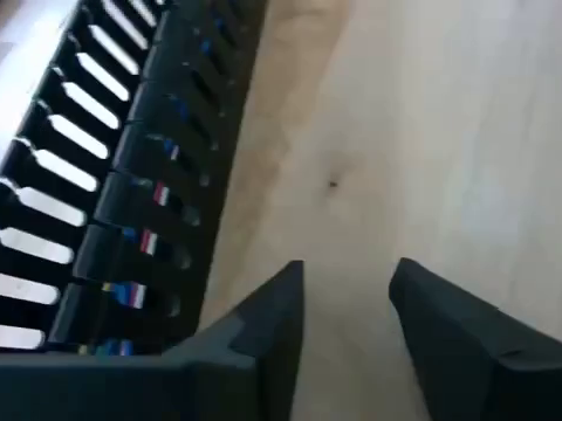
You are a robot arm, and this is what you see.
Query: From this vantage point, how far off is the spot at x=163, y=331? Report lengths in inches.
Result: Looks like 4.3 in.
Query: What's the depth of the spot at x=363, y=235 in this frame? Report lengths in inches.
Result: I'd estimate 4.6 in.
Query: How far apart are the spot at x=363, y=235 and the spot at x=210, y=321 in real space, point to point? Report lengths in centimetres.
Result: It comes to 5.6 cm.
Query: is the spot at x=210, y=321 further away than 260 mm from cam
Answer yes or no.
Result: no
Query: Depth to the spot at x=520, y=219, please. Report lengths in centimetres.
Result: About 10.1 cm from the camera.
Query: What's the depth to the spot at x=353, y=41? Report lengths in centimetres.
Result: Its depth is about 15.0 cm.
